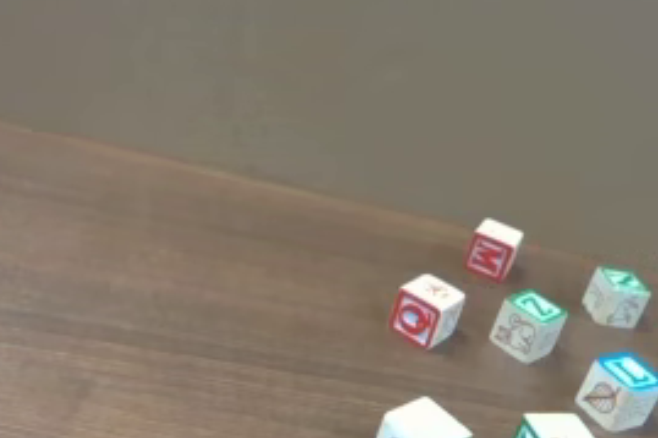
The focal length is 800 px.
the red-lettered cube at 429,302 breadth: 0.039m.
point-to-point distance the small wooden cube at 424,436–the red-lettered cube at 429,302: 0.120m.
